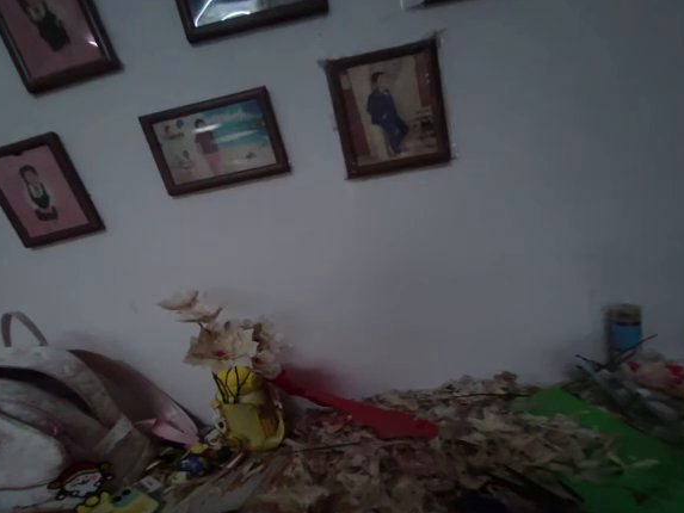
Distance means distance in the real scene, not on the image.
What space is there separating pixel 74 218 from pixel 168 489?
589 mm

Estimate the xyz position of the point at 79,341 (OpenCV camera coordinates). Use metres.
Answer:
(-0.502, 0.213, 0.631)

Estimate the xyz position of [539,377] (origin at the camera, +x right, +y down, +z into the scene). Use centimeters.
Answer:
(35.8, 29.7, 69.0)

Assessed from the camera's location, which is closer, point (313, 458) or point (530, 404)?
point (313, 458)

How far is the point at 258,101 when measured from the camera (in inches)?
23.62

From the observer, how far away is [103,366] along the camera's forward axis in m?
0.596

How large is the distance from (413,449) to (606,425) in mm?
266

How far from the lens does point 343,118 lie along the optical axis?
1.993ft

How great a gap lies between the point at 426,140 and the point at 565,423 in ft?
1.884

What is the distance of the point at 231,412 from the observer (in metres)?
0.525

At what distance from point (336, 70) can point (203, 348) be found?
21.33 inches

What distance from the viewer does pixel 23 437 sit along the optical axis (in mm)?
363

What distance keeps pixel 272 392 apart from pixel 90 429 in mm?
284

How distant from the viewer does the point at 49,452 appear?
1.192ft

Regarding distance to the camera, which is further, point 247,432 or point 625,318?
point 625,318

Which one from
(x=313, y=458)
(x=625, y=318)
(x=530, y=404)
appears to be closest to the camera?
(x=313, y=458)

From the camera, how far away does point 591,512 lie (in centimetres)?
36.6

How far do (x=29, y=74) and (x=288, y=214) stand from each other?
472mm

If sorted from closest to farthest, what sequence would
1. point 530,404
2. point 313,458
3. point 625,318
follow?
point 313,458
point 530,404
point 625,318

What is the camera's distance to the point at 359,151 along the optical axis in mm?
618

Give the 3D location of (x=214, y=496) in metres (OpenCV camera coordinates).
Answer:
(-0.175, 0.442, 0.430)

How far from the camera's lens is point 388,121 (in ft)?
2.014
